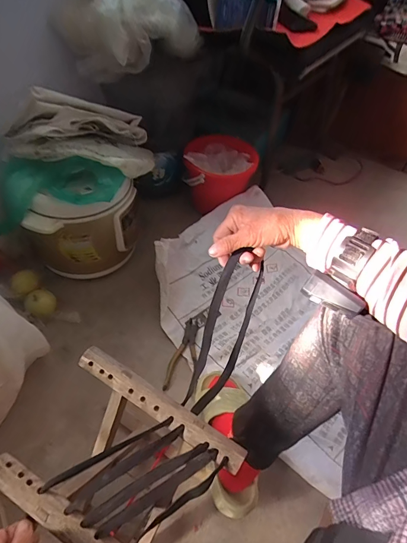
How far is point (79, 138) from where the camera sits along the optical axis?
2.511ft

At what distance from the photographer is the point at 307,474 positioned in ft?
2.186

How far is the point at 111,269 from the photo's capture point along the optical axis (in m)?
0.952

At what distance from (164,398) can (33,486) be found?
0.186 metres

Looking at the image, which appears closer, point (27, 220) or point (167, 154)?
point (27, 220)

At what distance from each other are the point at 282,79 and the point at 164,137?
1.175ft

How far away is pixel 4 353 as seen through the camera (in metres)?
0.635

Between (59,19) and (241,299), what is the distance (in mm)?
795

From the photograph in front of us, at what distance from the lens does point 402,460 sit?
36.8cm

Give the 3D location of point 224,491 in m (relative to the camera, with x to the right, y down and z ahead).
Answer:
(0.037, 0.390, 0.629)

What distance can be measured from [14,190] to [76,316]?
318 millimetres

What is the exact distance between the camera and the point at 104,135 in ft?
2.710

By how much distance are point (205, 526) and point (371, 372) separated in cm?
44.8

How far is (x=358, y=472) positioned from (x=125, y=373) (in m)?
0.322

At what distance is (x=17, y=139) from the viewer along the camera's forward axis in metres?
0.813

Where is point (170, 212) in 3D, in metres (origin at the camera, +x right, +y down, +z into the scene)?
(-0.106, -0.190, 1.137)

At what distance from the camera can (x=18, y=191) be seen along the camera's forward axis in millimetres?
748

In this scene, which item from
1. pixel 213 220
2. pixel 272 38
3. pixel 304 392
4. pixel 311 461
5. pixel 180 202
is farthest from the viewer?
pixel 180 202

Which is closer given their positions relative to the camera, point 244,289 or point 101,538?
point 101,538

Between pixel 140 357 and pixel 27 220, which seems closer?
pixel 27 220

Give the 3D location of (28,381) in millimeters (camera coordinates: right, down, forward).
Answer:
(-374, 233, 754)

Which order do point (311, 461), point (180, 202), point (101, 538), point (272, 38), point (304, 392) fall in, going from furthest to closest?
point (180, 202) → point (272, 38) → point (311, 461) → point (304, 392) → point (101, 538)

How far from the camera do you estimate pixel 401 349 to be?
41.1cm
